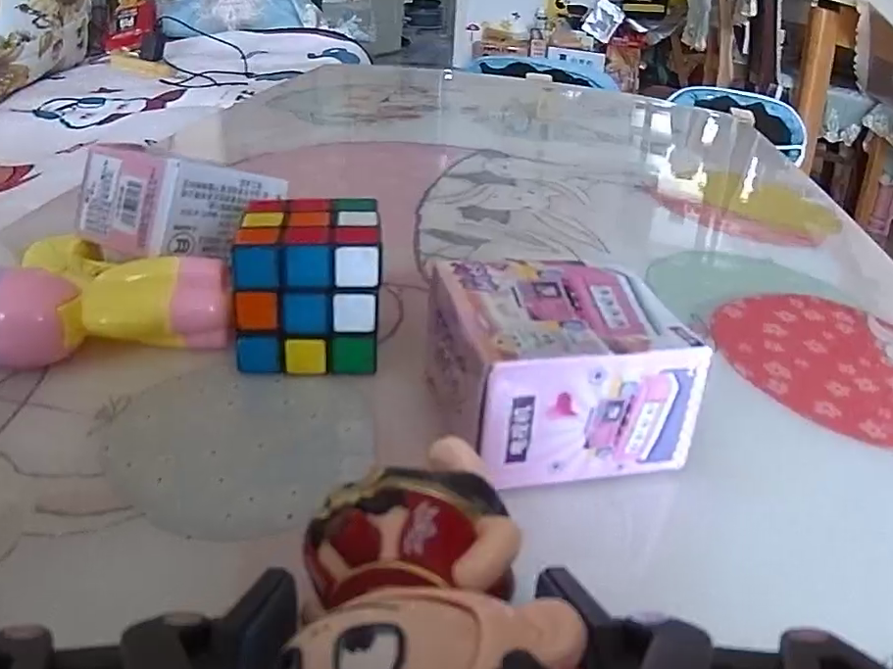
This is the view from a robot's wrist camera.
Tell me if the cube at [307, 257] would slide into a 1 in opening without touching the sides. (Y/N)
N
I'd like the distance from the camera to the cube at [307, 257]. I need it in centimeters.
Approx. 21.9 cm
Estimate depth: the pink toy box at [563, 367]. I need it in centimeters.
Approx. 17.8 cm
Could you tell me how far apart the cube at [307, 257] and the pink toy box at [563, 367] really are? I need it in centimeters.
Approx. 8.9 cm
